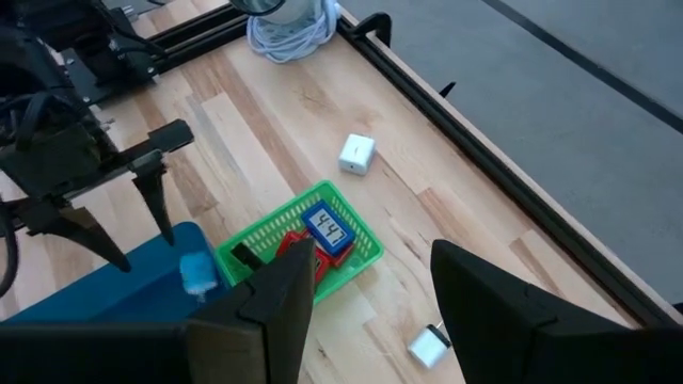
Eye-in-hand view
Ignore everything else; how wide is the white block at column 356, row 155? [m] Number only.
0.040
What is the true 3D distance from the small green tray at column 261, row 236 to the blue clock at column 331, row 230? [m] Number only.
0.081
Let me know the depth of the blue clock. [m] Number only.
0.408
